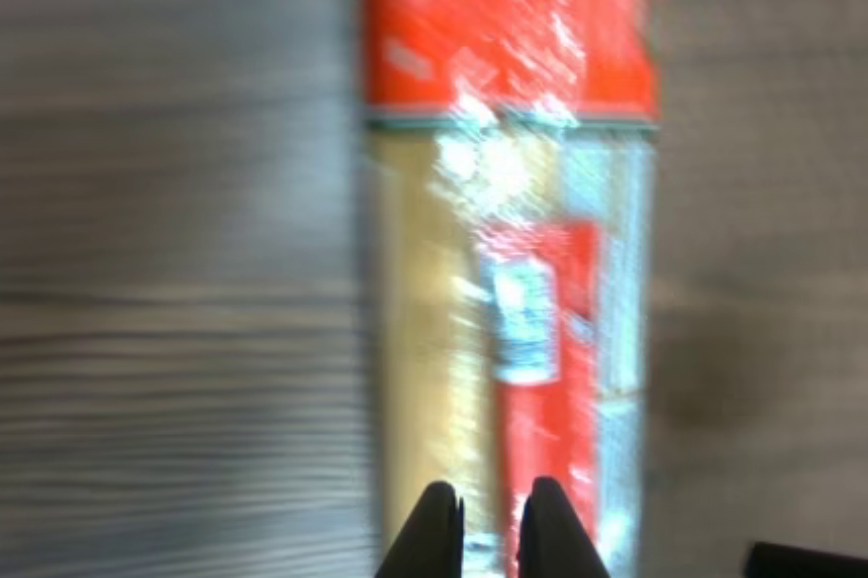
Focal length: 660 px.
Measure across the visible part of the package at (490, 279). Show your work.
Actual size ≈ 7.8 cm
Edges: (377, 279), (644, 279)
Apparent size = 644 - 377 = 267 px
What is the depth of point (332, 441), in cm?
20.6
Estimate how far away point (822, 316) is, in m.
0.26
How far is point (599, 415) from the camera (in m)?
0.20
